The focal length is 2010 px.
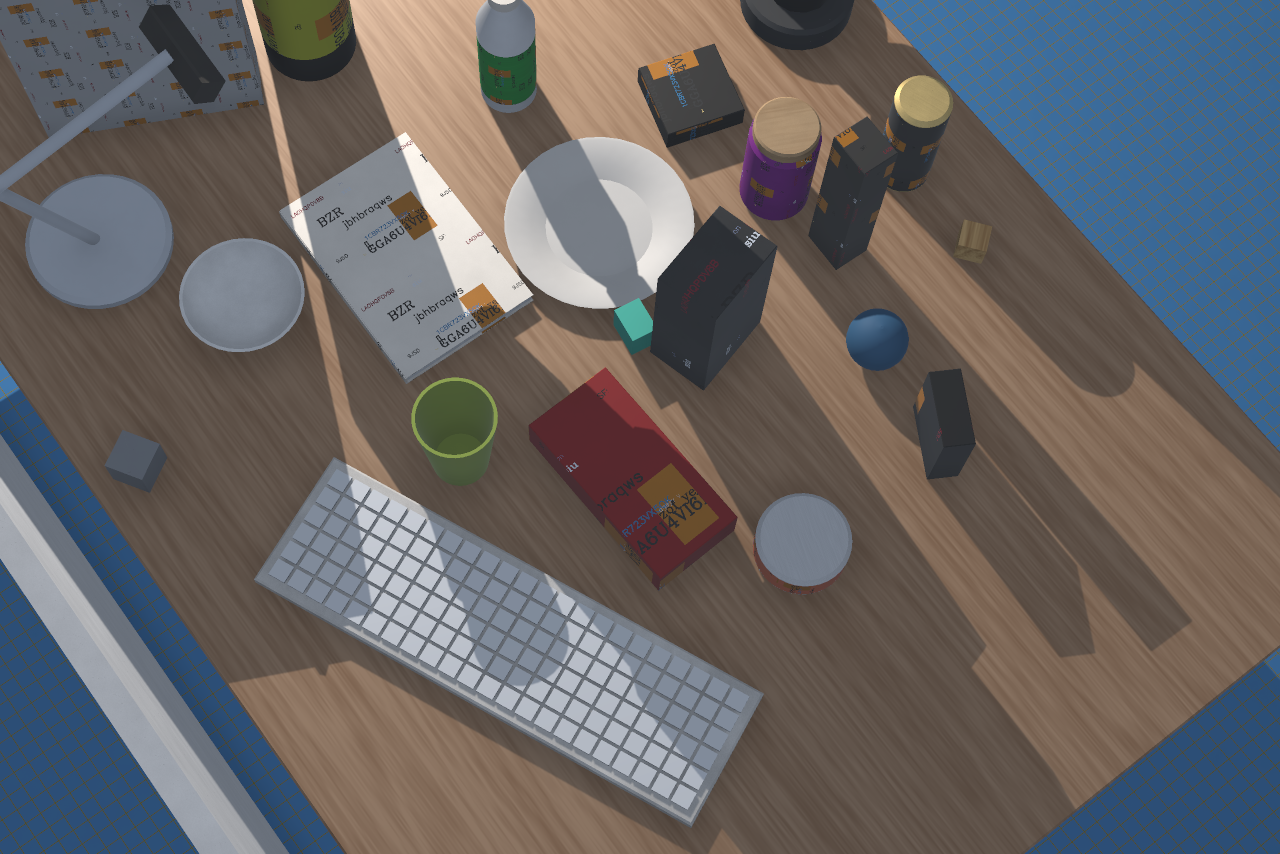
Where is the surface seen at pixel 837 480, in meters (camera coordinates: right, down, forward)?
(0.178, 0.048, 1.811)

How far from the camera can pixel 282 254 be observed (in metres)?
1.839

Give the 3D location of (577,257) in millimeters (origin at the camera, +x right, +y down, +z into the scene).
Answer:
(-58, -158, 1874)

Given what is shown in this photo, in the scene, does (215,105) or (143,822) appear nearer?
(215,105)

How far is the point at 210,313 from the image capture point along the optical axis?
1.840 meters

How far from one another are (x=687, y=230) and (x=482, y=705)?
0.484 m

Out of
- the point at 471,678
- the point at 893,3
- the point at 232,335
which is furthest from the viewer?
the point at 893,3

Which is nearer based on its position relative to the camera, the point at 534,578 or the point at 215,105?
the point at 534,578

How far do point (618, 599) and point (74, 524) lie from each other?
1140 millimetres

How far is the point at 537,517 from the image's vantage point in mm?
1789

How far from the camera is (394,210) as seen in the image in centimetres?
187.4

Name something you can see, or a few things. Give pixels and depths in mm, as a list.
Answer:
- ball [877,339]: 1801 mm
- book [406,257]: 1858 mm

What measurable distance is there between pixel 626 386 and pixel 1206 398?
53.4cm

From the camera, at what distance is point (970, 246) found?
1866 mm

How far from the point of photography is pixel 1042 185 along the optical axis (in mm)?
2869

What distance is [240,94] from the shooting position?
74.65 inches

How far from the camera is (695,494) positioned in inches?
69.26

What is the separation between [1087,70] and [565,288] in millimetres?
1361
